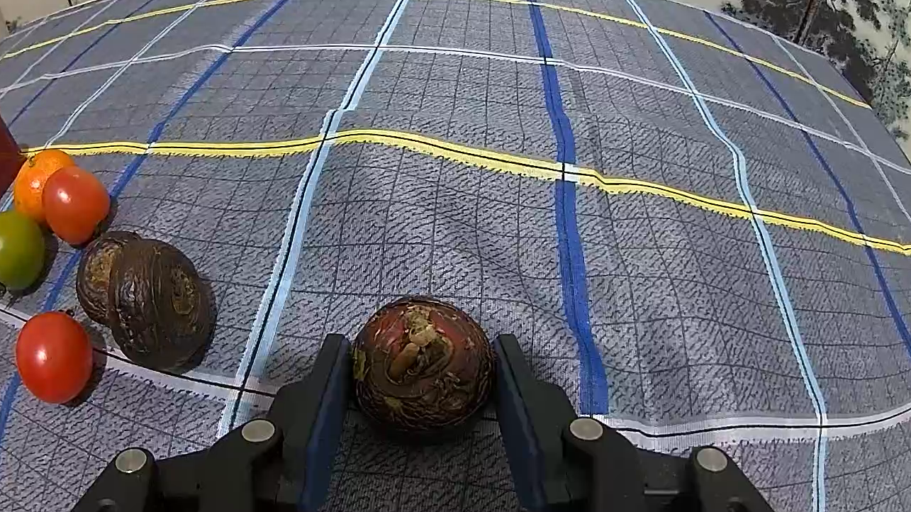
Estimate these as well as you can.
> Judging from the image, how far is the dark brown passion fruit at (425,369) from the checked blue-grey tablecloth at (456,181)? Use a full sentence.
A straight line from the dark brown passion fruit to the checked blue-grey tablecloth would be 3.5in long.
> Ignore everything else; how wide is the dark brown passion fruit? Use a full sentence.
A grasp on the dark brown passion fruit requires a jaw opening of about 1.5in.
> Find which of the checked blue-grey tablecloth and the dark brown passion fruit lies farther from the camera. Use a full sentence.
Of the checked blue-grey tablecloth and the dark brown passion fruit, the one farther from the camera is the checked blue-grey tablecloth.
